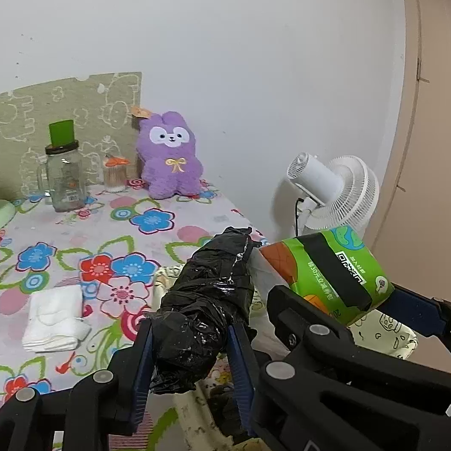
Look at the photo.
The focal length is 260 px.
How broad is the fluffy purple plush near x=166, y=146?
119 millimetres
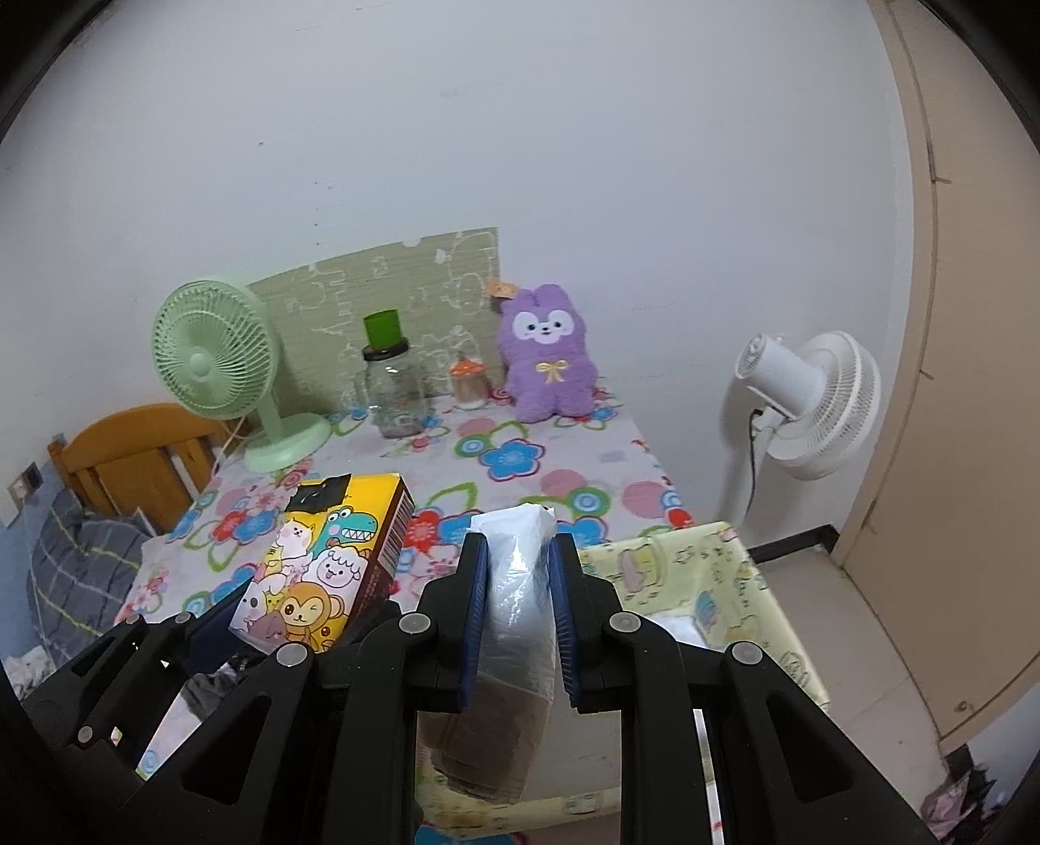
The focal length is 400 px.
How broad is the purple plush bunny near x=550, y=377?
120 millimetres
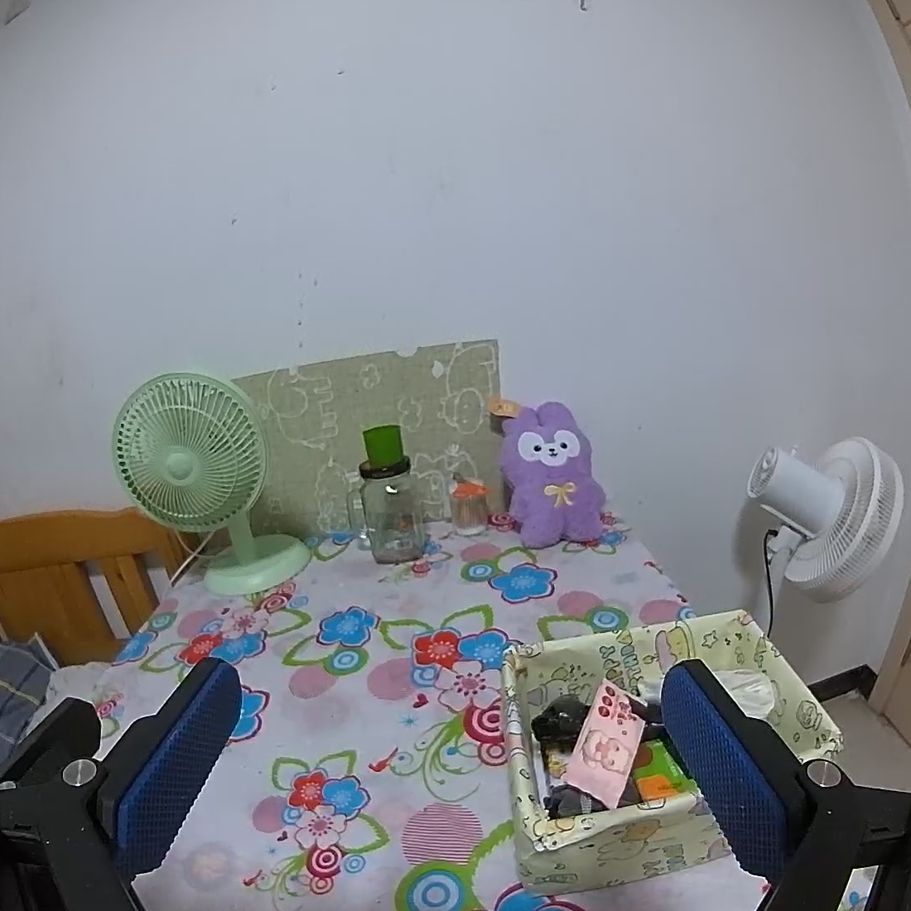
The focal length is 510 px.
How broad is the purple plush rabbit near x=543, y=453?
119 millimetres
